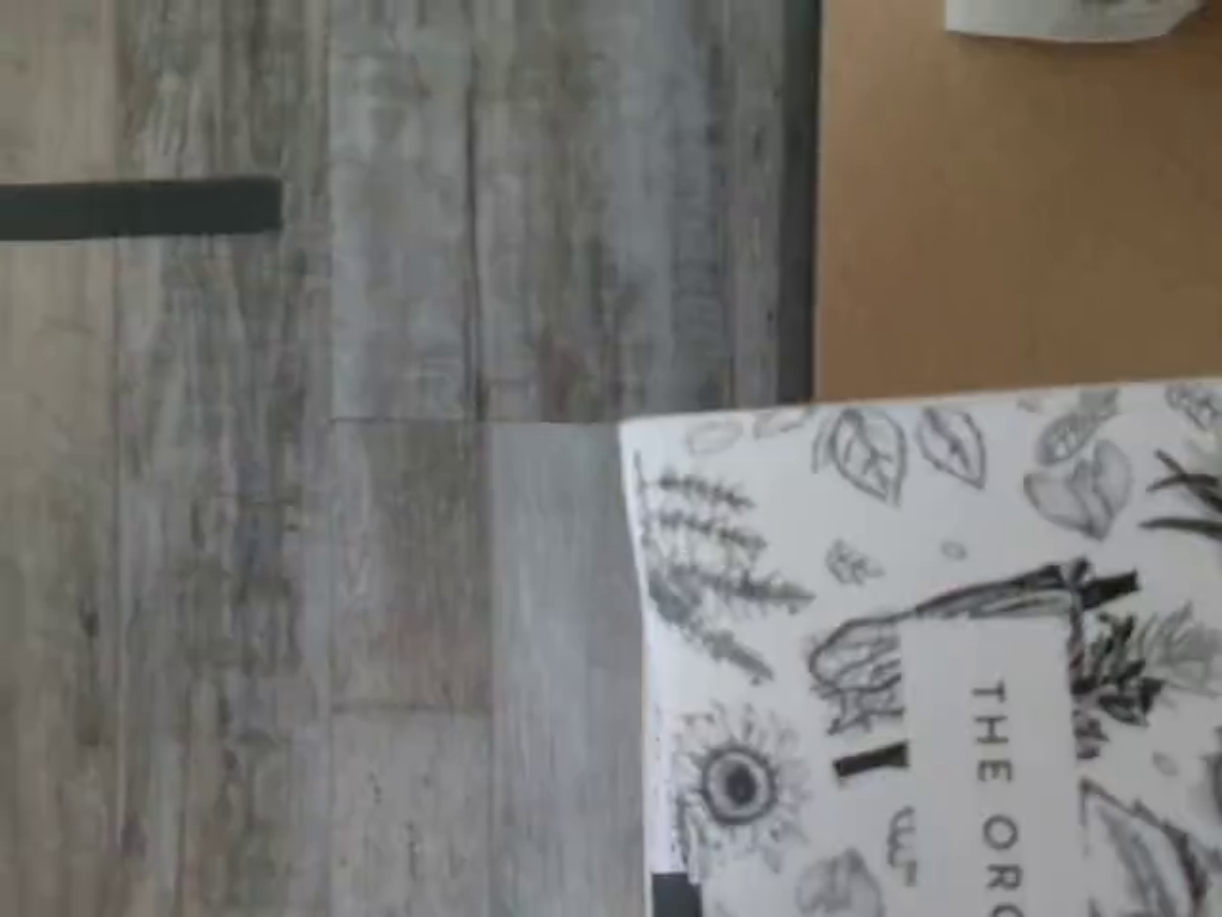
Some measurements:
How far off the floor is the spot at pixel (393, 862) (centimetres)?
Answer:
0.0 centimeters
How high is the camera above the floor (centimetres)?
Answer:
38.6 centimeters
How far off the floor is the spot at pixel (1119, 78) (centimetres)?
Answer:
7.8 centimeters
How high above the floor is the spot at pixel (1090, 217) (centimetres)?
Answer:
7.7 centimeters
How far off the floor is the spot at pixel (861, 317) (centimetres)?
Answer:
7.4 centimeters
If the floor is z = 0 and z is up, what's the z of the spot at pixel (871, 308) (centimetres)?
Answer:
7.4 centimeters
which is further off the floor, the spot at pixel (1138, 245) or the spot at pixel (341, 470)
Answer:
The spot at pixel (1138, 245)
